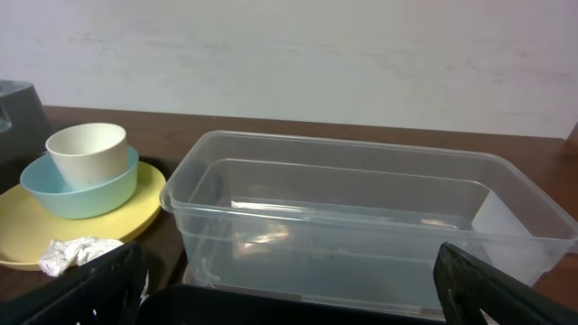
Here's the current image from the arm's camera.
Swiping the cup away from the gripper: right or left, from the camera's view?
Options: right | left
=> left
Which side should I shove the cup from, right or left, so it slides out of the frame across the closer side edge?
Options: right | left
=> right
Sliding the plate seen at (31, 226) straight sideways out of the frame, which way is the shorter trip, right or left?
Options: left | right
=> left
